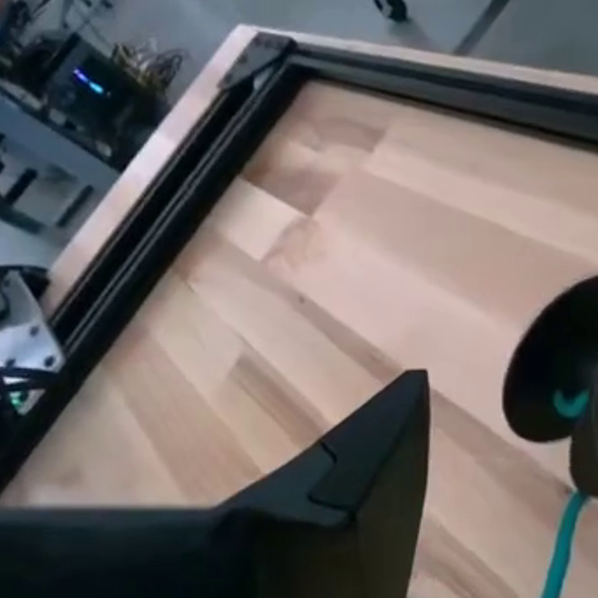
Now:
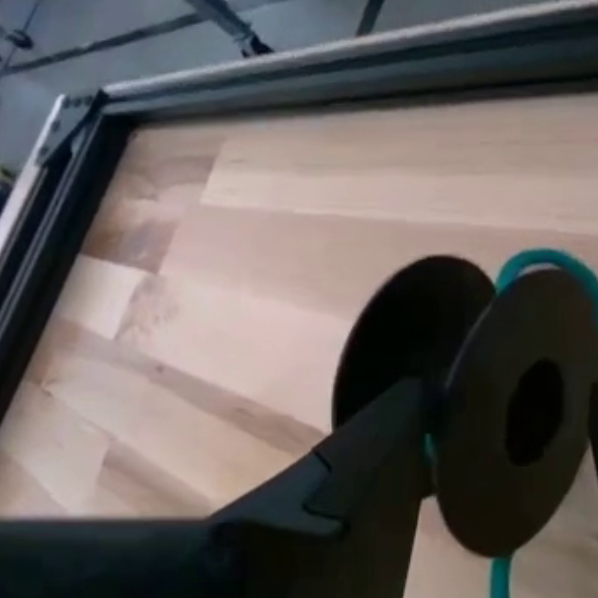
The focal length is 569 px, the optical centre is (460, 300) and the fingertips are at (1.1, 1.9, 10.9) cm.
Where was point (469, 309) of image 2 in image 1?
out of view
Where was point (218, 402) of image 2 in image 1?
[350, 343]
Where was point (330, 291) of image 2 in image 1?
[472, 284]
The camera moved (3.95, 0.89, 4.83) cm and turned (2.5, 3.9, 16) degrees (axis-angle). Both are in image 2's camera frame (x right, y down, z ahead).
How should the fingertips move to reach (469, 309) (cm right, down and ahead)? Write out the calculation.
Same point in image 1: out of view, so can't triangulate
Depth ~ 13.2 cm
Right of the camera = (x - centre x) * depth / focal length = (469 - 460) * 13.2 / 569 = 0.2 cm
Down from the camera = (y - centre y) * depth / focal length = (309 - 300) * 13.2 / 569 = 0.2 cm
From the fingertips = (right, down, depth) - fingertips = (0.2, 0.2, 13.2) - (1.1, 1.9, 10.9) = (-0.9, -1.7, 2.3) cm
Between the fingers? no
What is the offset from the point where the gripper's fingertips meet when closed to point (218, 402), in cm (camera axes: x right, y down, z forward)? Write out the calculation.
Same point in image 1: (350, 343)
Lens distortion: small
Without the rotation = (350, 343) rotated by (-2.5, -3.9, -16) degrees = (329, 403)
Disparity in x = 329 - 218 = 111 px
Pixels from centre = 329 - 460 = -131 px
Depth = (focal length * move right - pixels from centre * move ahead) / disparity = (569 * 3.95 - (-131) * 4.83) / 111 = (2247.55 - (-632.73)) / 111 = 2880.28 / 111 = 25.9 cm
Right of the camera = (x - centre x) * depth / focal length = (218 - 460) * 25.9 / 569 = -11.0 cm
Down from the camera = (y - centre y) * depth / focal length = (402 - 300) * 25.9 / 569 = 4.6 cm
From the fingertips = (right, down, depth) - fingertips = (-11.0, 4.6, 25.9) - (1.1, 1.9, 10.9) = (-12.1, 2.7, 15.0) cm
Between the fingers? no
